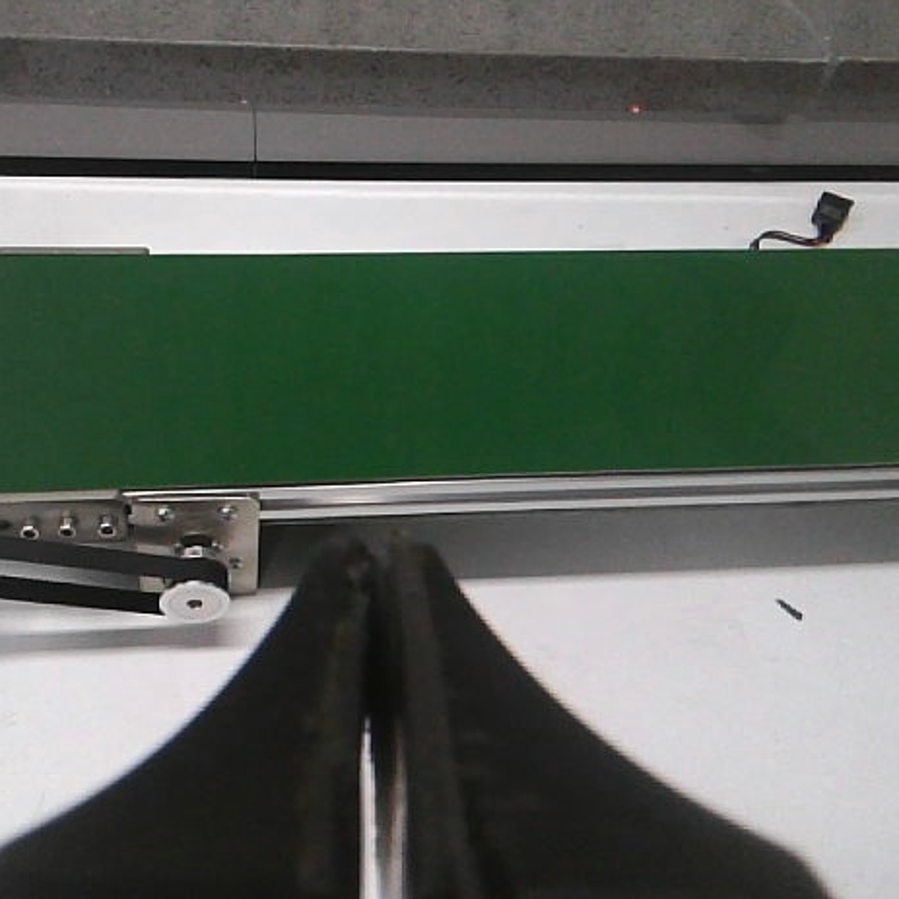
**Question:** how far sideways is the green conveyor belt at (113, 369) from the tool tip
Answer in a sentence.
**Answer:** For the fingers to line up with the green conveyor belt at (113, 369), the hand should shift 10.9 cm to the left.

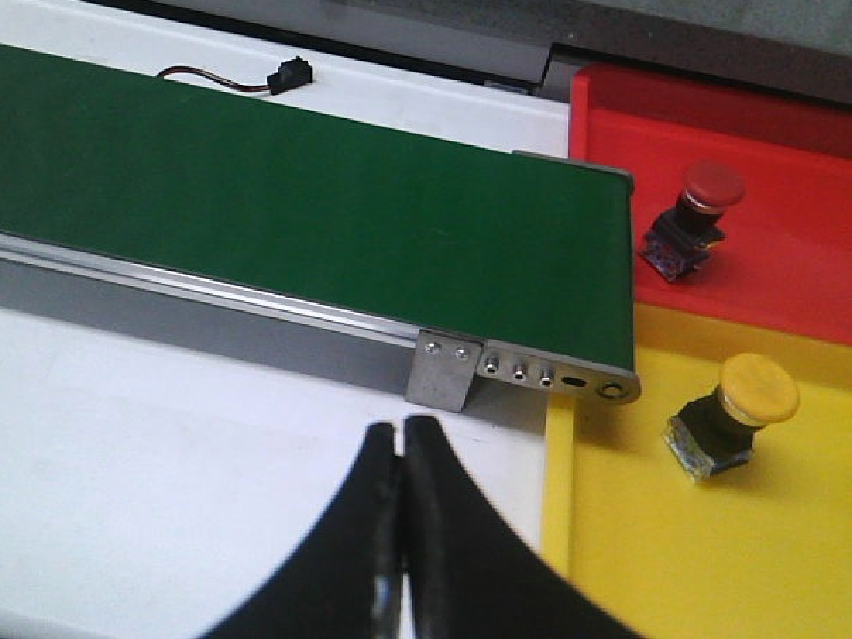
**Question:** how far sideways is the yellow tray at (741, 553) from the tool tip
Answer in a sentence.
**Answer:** For the fingers to line up with the yellow tray at (741, 553), the hand should shift 17.4 cm to the right.

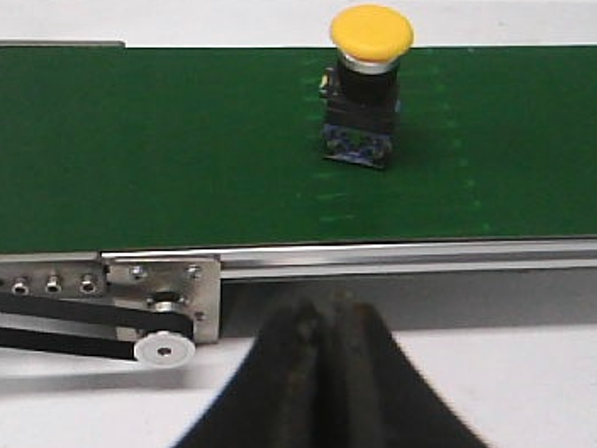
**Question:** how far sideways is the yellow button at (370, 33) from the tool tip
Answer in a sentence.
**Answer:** For the fingers to line up with the yellow button at (370, 33), the hand should shift 2.8 cm to the right.

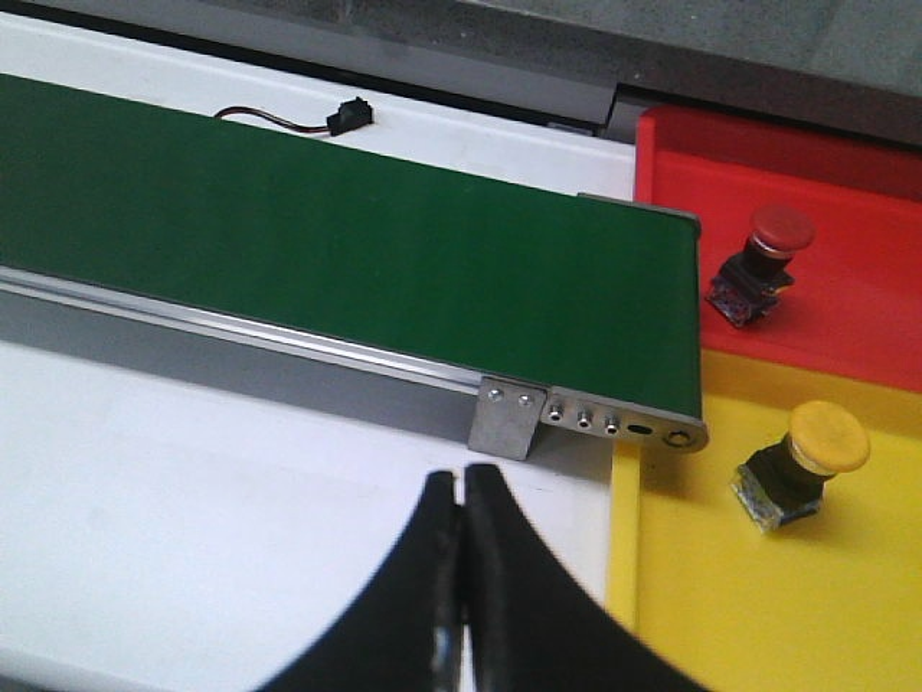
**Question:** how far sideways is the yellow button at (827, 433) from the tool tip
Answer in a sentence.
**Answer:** For the fingers to line up with the yellow button at (827, 433), the hand should shift 17.5 cm to the right.

